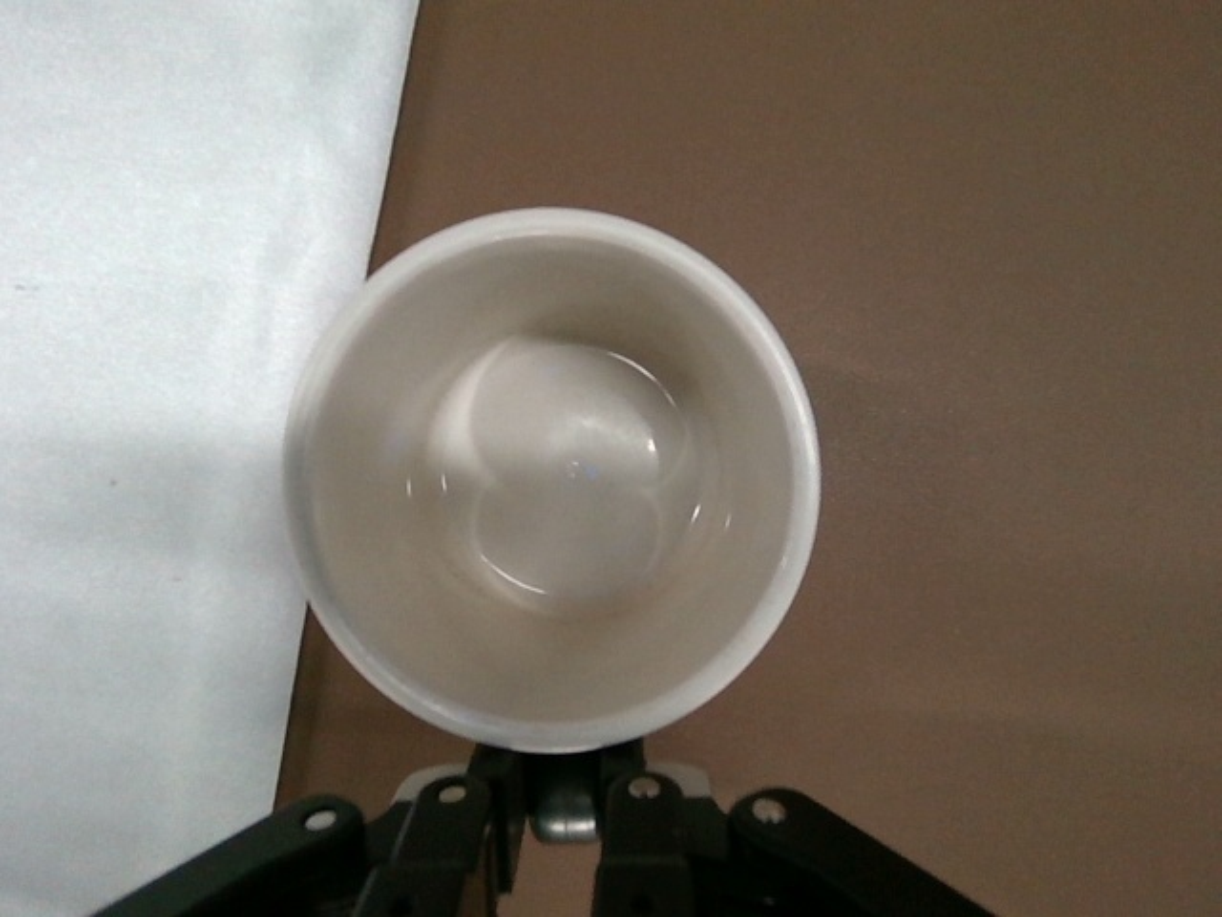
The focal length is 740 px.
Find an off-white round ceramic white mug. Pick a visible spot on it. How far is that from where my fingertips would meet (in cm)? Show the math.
Where the fingertips would meet: at (567, 730), depth ≈ 16.4 cm
Off-white round ceramic white mug: at (554, 457), depth ≈ 19.6 cm
Forward = object depth − fingertip depth = 19.6 − 16.4 = 3.2 cm
Right of the fingertips ≈ -0.5 cm
Down from the fingertips ≈ -6.1 cm
Distance = √(forward² + right² + down²) = √(3.2² + (-0.5)² + (-6.1)²) = 6.9 cm
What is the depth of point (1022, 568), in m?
0.214
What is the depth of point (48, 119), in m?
0.211
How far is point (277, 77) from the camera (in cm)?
21.1
